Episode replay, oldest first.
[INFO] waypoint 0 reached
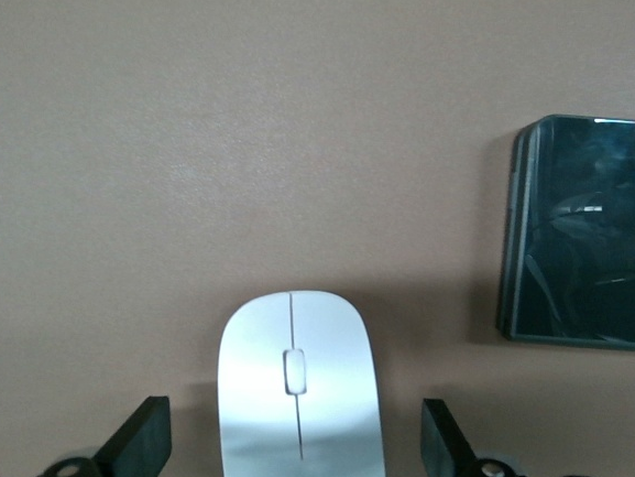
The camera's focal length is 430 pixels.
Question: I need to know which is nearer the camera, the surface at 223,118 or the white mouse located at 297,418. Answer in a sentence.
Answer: The closer one is the white mouse located at 297,418.

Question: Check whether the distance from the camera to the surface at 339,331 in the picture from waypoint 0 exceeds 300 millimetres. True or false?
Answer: False

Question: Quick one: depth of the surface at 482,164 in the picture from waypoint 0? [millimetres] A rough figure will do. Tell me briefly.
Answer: Roughly 161 millimetres from the viewpoint.

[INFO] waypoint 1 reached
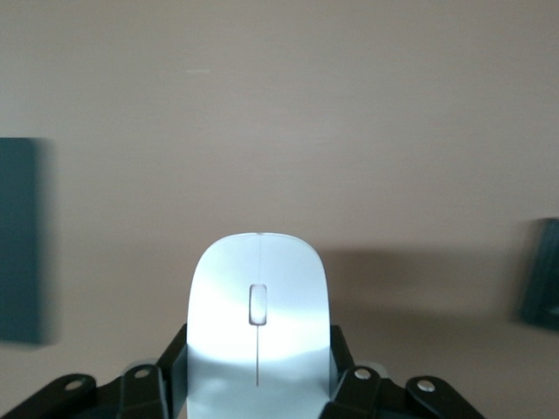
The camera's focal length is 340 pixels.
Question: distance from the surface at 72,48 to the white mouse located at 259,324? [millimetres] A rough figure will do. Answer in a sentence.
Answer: I get 312 millimetres.

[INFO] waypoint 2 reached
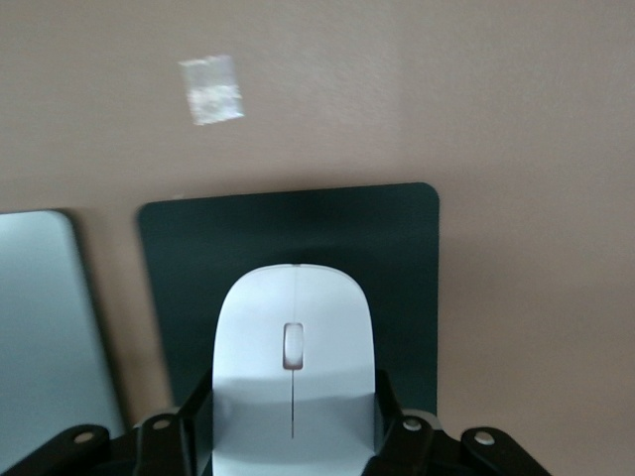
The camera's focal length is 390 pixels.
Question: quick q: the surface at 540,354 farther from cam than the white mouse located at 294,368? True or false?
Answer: True

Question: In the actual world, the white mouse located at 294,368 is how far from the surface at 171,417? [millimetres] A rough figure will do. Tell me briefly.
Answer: Close to 42 millimetres.

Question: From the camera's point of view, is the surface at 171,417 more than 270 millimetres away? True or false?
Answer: False

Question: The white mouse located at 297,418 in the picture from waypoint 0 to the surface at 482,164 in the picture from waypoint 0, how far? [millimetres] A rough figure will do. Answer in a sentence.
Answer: It comes to 114 millimetres.

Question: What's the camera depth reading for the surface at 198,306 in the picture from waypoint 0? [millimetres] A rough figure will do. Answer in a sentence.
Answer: I'd estimate 167 millimetres.

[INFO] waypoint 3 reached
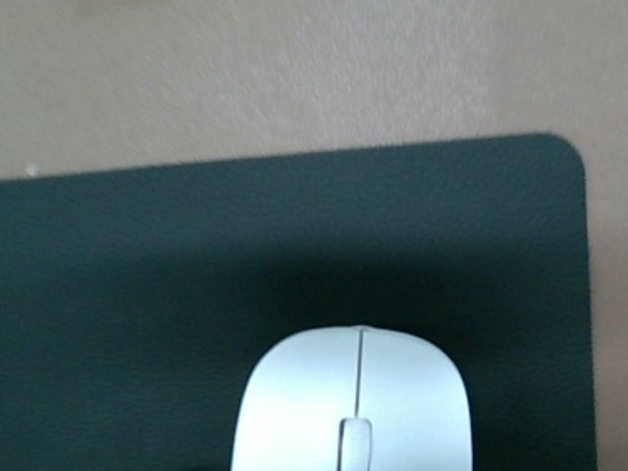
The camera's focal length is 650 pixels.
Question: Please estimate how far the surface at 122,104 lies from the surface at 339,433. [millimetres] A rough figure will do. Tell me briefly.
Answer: Straight line: 95 millimetres.

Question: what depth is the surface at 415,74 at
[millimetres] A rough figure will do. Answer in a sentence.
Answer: I'd say 158 millimetres.

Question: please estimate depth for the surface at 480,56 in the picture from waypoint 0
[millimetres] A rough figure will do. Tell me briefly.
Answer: Close to 159 millimetres.

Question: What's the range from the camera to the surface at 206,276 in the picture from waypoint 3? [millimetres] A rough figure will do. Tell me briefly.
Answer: Close to 166 millimetres.

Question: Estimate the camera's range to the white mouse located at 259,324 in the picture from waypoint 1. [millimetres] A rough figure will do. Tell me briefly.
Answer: Roughly 133 millimetres.

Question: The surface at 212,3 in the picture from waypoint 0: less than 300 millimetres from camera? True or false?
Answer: True

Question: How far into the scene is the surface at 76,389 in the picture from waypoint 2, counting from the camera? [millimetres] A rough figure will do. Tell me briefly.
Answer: 222 millimetres.

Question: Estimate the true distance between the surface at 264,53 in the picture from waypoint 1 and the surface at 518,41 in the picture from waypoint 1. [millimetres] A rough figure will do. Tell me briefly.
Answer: Straight line: 187 millimetres.

